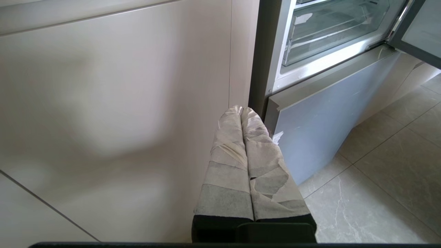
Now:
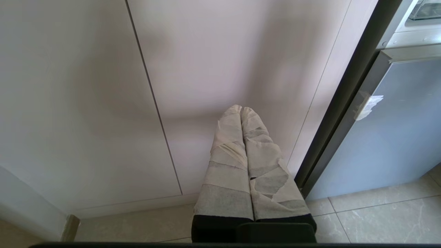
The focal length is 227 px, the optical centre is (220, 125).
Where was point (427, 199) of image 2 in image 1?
[341, 174]
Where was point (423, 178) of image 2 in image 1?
[335, 157]
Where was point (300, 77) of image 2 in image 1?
[209, 135]
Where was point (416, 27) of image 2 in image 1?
[289, 72]
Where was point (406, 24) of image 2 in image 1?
[281, 72]
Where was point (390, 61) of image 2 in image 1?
[278, 109]
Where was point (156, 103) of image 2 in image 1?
[61, 215]
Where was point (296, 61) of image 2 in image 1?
[199, 126]
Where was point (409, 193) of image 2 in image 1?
[328, 174]
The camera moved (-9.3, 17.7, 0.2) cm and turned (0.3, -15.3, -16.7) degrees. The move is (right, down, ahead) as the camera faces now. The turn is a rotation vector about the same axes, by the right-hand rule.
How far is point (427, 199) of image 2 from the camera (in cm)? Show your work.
Same point in image 1: (341, 174)
Lens distortion: small
Without the rotation = (341, 174) rotated by (-0.3, 15.3, 16.7) degrees = (408, 234)
Disparity in y = 234 - 199 = 35 px
Pixels from centre = 234 - 125 = 109 px
Depth = (focal length × move down - pixels from centre × move ahead) / disparity = (227 × 17.7 - 109 × 0.2) / 35 = (4017.9 - 21.8) / 35 = 3996.1 / 35 = 114.2 cm
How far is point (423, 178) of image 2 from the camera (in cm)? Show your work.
Same point in image 1: (335, 157)
Lens distortion: small
Without the rotation = (335, 157) rotated by (-0.3, 15.3, 16.7) degrees = (406, 212)
Disparity in y = 212 - 178 = 34 px
Pixels from centre = 212 - 125 = 87 px
Depth = (focal length × move down - pixels from centre × move ahead) / disparity = (227 × 17.7 - 87 × 0.2) / 34 = (4017.9 - 17.4) / 34 = 4000.5 / 34 = 117.7 cm
